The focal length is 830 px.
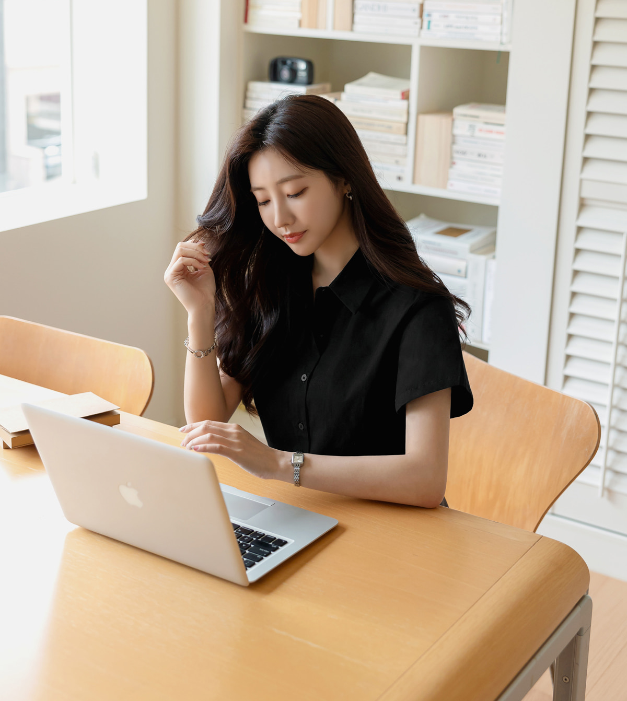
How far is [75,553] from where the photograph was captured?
1.05 metres

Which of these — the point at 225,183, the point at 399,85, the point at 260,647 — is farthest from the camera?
the point at 399,85

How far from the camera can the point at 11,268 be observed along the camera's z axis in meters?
2.32

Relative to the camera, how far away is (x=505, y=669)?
2.97 ft

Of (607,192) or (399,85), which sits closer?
(607,192)

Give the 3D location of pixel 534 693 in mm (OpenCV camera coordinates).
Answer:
(489, 761, 1842)

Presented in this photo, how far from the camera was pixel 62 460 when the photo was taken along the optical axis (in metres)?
1.04

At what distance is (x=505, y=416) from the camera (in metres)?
1.51

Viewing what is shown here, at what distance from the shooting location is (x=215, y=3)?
2643 mm

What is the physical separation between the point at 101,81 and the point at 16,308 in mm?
866

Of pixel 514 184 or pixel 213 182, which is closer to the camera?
pixel 514 184

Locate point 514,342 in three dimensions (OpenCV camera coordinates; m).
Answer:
(0.58, -0.02, 2.41)

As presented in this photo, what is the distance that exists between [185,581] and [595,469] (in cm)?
167

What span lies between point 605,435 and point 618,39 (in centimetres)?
104

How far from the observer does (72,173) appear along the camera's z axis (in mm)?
2791

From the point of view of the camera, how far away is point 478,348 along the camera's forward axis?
112 inches

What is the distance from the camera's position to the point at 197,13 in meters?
2.69

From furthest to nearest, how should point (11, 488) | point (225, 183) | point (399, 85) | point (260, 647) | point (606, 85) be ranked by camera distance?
1. point (399, 85)
2. point (606, 85)
3. point (225, 183)
4. point (11, 488)
5. point (260, 647)

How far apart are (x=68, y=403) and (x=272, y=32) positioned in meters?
1.70

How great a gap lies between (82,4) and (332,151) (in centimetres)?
172

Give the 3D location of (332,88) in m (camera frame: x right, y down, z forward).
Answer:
(0.07, -0.98, 3.12)

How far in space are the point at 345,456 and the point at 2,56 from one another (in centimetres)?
192
